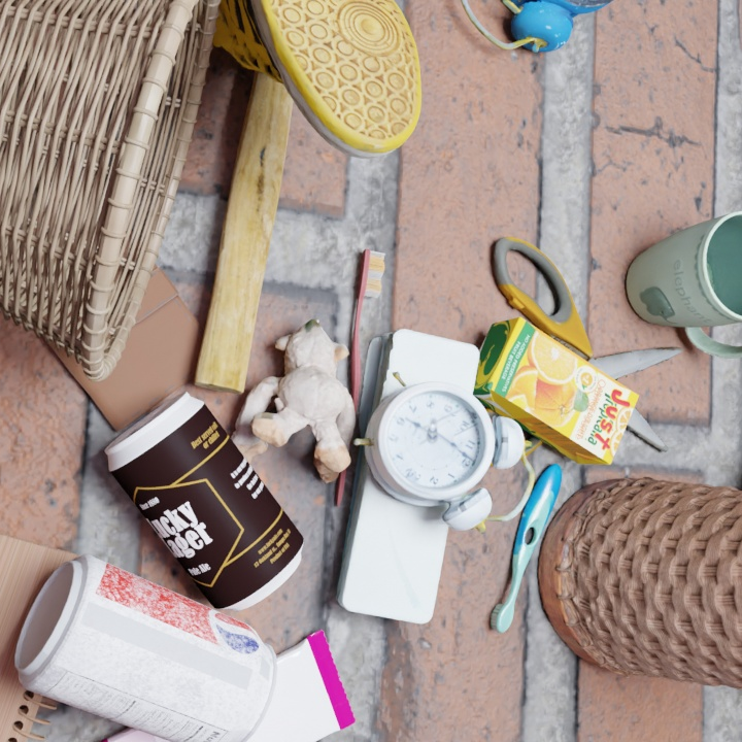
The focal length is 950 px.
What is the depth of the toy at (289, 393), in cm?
63.2
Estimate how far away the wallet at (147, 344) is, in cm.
61.0
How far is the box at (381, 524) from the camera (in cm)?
66.0
